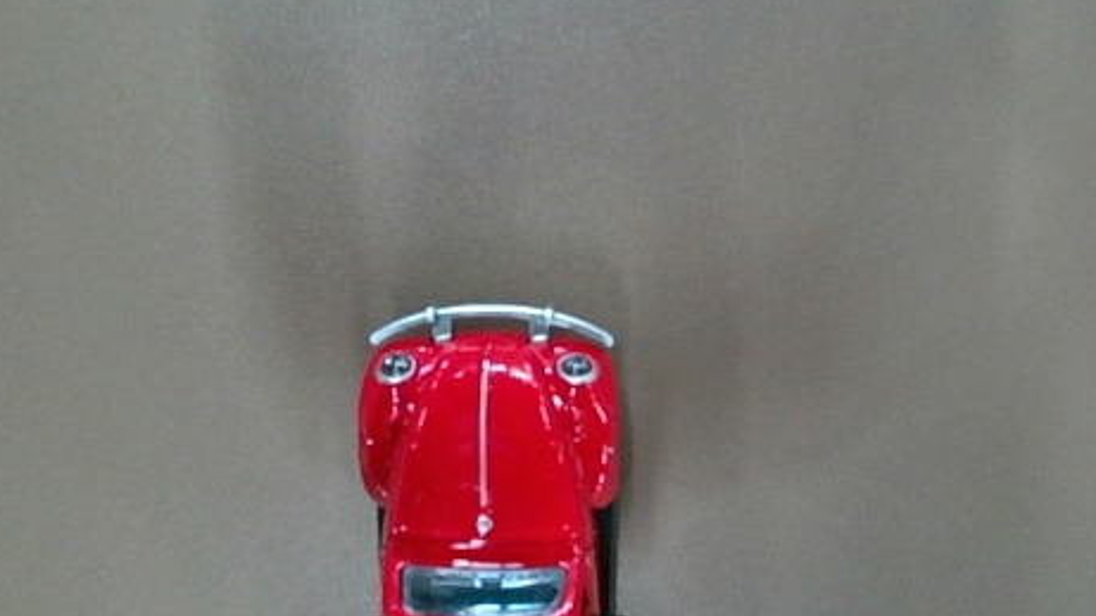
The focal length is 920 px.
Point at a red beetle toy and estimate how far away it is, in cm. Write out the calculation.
Pixel: (490, 429)
Endpoints: (383, 591), (605, 591)
Apparent size = 605 - 383 = 222 px
Real size: about 3.5 cm
Depth = focal length * real size / apparent size = 920 * 3.5 / 222 = 14.5 cm
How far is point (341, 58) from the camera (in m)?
0.16
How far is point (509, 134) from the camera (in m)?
0.16
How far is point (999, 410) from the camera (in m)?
0.17
